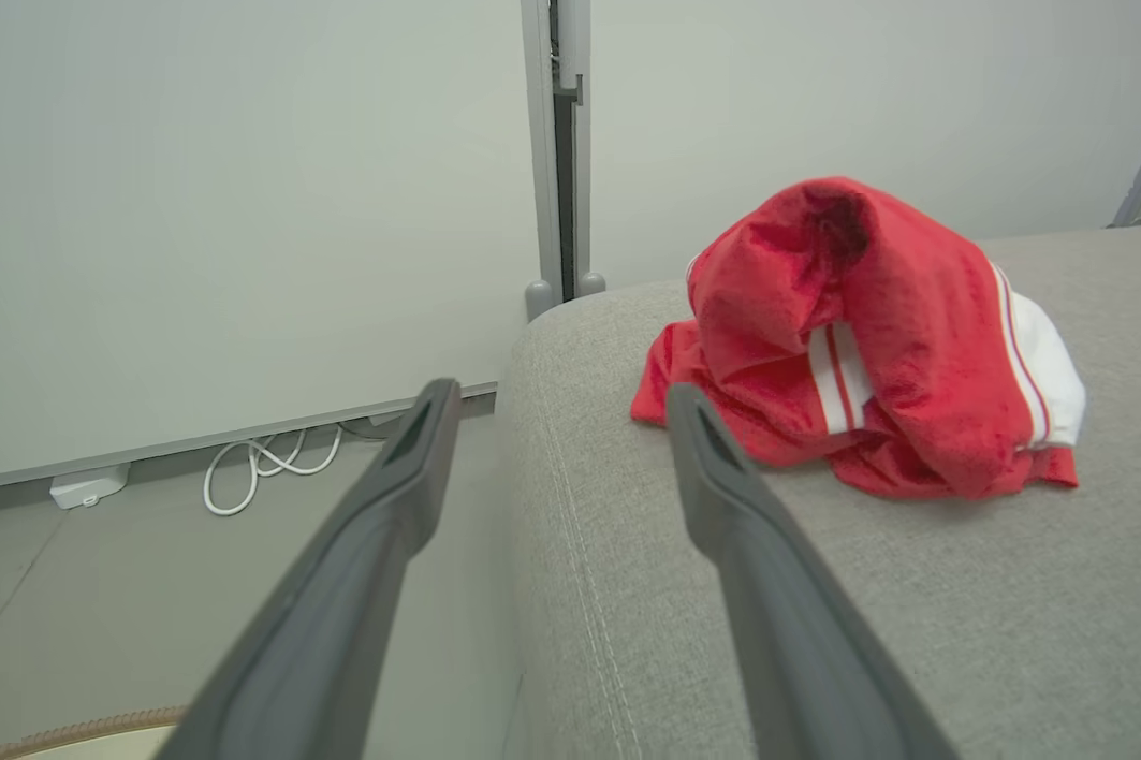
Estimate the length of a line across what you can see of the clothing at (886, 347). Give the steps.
Physical span ~ 12.7 cm
Endpoints: (841, 479), (931, 219)
Apparent span = sqrt((931 - 841)**2 + (479 - 219)**2) = 275 px
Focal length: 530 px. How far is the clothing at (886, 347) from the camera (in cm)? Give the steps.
Depth = focal length * physical span / apparent span = 530 * 12.7 / 275 = 24.5 cm
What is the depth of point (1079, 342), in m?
0.345
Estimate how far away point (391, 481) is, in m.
0.080
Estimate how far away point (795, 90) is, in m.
0.677
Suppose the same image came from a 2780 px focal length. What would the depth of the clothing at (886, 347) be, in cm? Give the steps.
Depth = focal length * physical span / apparent span = 2780 * 12.7 / 275 = 128.4 cm
